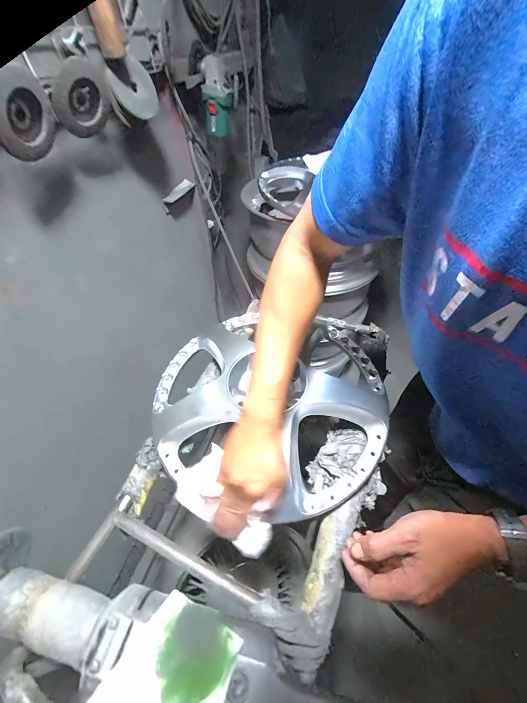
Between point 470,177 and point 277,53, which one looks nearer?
point 470,177

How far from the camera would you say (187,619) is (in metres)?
0.28

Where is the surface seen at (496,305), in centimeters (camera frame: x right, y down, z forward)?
(17.1, -3.4, 19.9)

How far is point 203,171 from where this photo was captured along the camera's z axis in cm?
72.9

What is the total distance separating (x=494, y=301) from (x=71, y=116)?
559 mm

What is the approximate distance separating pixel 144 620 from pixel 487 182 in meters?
0.48

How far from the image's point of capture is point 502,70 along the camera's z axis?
14.5 centimetres

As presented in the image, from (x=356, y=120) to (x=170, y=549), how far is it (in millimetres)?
528

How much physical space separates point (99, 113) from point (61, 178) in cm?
11.5

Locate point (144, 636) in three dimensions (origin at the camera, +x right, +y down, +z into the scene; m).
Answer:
(-0.118, 0.285, 0.271)

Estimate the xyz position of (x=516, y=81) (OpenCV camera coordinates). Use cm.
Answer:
(13.3, -14.2, 14.3)

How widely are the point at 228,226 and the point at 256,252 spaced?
0.18 m

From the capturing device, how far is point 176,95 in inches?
22.84

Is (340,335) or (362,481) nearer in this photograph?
(362,481)

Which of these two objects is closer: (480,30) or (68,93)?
(480,30)

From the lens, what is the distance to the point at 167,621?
27.9cm

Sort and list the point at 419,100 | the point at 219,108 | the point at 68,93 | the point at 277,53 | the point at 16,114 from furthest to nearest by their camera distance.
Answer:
the point at 277,53
the point at 219,108
the point at 68,93
the point at 16,114
the point at 419,100

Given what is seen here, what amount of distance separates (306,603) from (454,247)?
41.4cm

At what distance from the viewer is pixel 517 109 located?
0.15 meters

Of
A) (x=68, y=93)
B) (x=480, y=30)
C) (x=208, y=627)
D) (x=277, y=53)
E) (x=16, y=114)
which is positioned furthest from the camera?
(x=277, y=53)

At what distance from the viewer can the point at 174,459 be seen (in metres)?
0.43

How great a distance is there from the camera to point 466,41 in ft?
0.49

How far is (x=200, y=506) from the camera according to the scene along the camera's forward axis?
0.38 metres
